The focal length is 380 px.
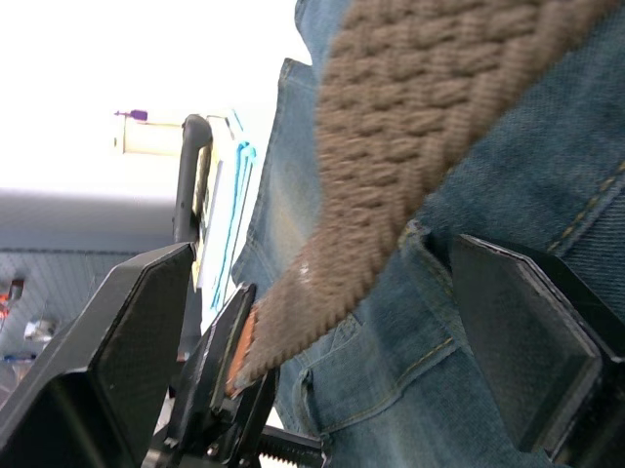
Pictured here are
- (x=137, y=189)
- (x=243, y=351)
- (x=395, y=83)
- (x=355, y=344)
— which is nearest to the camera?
(x=395, y=83)

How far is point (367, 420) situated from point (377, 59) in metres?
0.187

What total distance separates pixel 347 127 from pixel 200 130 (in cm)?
54.0

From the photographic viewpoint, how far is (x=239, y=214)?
524 millimetres

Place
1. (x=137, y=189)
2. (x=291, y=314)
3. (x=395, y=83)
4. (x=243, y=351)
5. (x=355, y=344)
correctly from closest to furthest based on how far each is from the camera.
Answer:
(x=395, y=83) < (x=291, y=314) < (x=243, y=351) < (x=355, y=344) < (x=137, y=189)

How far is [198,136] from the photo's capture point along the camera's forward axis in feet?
1.836

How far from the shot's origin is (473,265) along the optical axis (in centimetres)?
9.0

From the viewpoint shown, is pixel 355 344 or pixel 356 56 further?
pixel 355 344

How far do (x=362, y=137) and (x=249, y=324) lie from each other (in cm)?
9.3

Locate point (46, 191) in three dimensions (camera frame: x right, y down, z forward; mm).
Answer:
(-585, -86, 842)

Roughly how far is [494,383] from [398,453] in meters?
0.117

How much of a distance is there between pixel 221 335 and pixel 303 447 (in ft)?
0.320

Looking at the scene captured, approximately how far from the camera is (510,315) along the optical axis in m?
0.073

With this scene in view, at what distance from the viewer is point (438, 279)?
0.136 meters

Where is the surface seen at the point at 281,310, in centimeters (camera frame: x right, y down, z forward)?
(-0.8, 2.3, 10.9)

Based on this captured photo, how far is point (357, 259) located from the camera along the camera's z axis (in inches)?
2.91

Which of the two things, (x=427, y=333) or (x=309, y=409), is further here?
(x=309, y=409)

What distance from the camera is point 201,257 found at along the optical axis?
0.608 metres

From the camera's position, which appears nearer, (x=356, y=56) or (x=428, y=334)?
(x=356, y=56)

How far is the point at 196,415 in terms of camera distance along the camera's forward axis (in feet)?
0.474

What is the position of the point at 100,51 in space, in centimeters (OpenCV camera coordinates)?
(-36.0, -30.8, 65.0)

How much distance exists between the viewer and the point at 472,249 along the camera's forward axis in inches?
3.56

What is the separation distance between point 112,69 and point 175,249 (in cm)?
72.7
